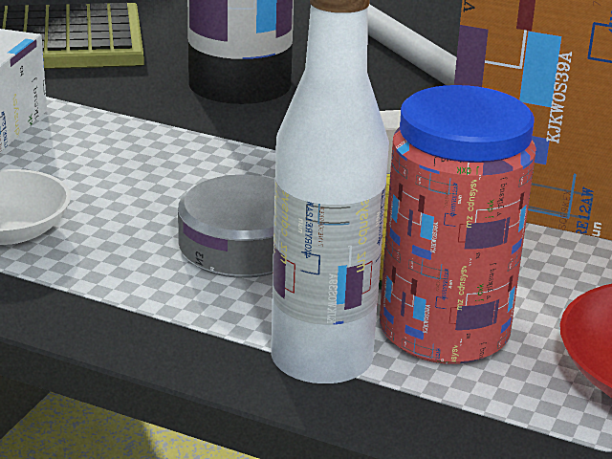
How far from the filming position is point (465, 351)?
72.0 centimetres

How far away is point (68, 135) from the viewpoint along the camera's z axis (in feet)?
3.211

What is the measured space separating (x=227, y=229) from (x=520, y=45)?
228 millimetres

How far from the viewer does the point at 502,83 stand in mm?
840

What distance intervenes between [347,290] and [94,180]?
0.987ft

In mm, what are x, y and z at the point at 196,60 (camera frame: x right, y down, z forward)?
(-91, -140, 1043)

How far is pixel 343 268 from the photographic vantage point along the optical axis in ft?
2.209

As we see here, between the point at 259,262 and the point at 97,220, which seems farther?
the point at 97,220

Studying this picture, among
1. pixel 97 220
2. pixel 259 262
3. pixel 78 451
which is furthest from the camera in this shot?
pixel 78 451

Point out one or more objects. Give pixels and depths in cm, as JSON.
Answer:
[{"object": "jar", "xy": [456, 222], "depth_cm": 67.7}]

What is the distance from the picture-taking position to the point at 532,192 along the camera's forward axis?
86.8 cm

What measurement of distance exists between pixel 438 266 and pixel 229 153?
0.308m

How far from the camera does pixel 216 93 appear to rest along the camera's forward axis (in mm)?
1043

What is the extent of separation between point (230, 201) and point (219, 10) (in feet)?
0.801

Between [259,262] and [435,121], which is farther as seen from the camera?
[259,262]

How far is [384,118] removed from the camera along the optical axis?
3.071ft

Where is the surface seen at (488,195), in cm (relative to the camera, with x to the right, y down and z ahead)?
(9.7, -1.8, 67.0)

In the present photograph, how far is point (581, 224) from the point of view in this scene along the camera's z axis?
2.839ft
